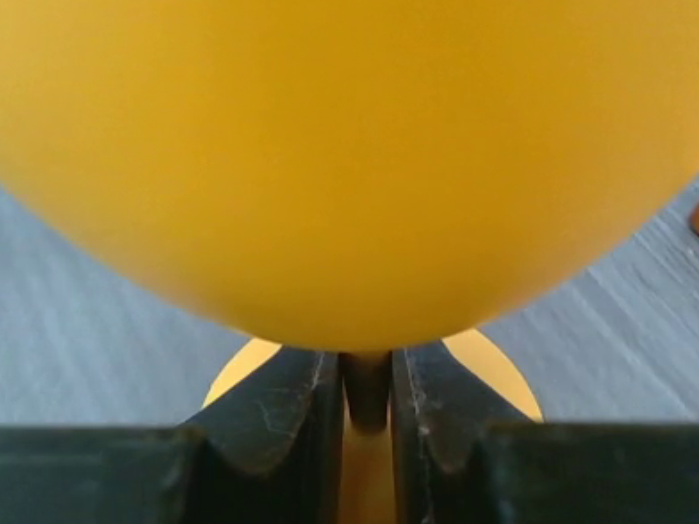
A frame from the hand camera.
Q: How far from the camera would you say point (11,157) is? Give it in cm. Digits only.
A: 6.1
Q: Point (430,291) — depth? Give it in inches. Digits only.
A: 2.7
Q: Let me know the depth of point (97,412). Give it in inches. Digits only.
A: 8.1
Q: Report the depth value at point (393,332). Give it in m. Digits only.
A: 0.078
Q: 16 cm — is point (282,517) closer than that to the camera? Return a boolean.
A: true
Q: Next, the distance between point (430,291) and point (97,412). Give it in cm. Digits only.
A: 16.4
